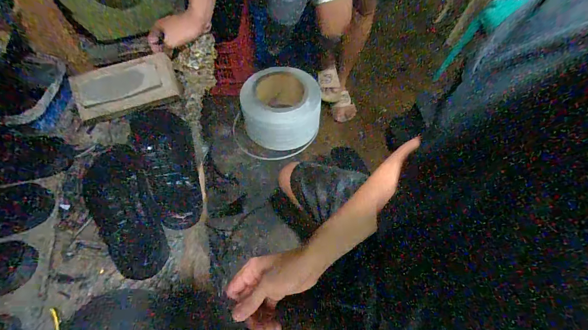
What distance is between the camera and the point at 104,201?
497mm

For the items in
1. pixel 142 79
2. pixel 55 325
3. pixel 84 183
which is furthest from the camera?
pixel 142 79

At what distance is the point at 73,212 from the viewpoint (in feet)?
1.643

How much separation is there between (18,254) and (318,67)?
108.2 cm

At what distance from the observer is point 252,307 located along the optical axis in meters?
0.409

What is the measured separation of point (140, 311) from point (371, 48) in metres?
1.050

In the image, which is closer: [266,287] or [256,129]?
[266,287]

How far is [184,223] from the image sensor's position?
49.7cm

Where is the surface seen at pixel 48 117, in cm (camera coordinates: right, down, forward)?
(-45.1, -8.7, 54.5)

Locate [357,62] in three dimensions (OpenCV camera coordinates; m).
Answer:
(0.246, -0.395, 1.143)

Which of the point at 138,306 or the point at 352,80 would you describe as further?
the point at 352,80

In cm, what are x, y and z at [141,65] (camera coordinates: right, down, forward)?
(-29.7, -19.4, 57.7)

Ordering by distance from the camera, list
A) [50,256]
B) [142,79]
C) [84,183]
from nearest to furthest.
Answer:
[50,256], [84,183], [142,79]

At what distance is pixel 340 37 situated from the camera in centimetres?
100.3

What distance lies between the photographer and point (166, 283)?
447 mm

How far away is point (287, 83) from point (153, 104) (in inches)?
32.50

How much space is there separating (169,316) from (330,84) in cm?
109.0

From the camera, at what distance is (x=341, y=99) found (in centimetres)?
133.5

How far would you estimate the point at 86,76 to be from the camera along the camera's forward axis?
56.3cm

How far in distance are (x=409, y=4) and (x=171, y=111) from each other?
0.801 meters

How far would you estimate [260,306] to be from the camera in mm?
414

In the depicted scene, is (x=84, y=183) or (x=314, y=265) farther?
(x=84, y=183)
